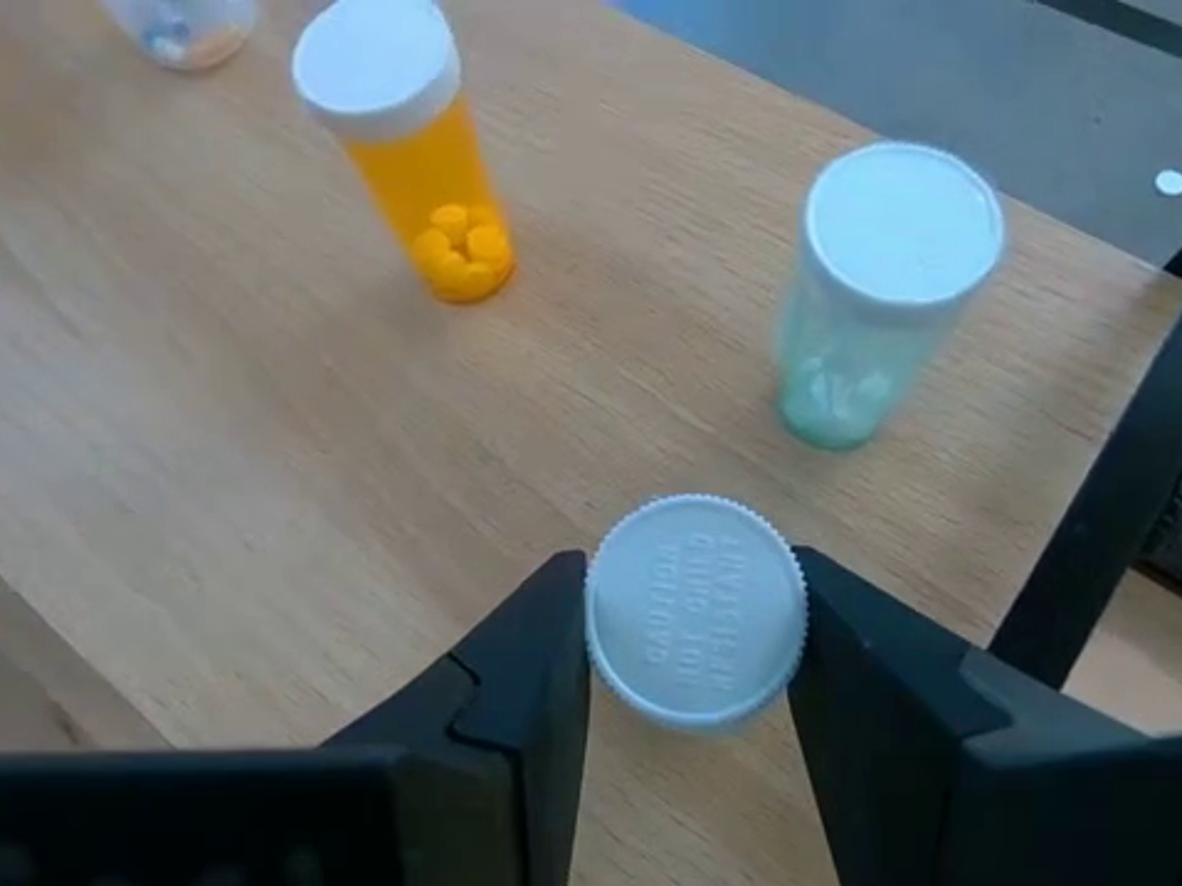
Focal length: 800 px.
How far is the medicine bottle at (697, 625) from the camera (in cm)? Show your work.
Actual size: about 2.6 cm
Edges: (697, 494), (697, 729)
Size in pixels = 729 - 494 = 235 px
Distance from the camera = focal length * actual size / size in pixels = 800 * 2.6 / 235 = 8.9 cm
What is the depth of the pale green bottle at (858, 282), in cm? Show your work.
Actual size: about 2.5 cm
Edges: (799, 239), (939, 341)
Size in pixels = sqrt((939 - 799)^2 + (341 - 239)^2) = 173 px
Distance from the camera = focal length * actual size / size in pixels = 800 * 2.5 / 173 = 11.6 cm
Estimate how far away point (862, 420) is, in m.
0.148
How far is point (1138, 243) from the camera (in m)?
1.295
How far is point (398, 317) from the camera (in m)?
0.181
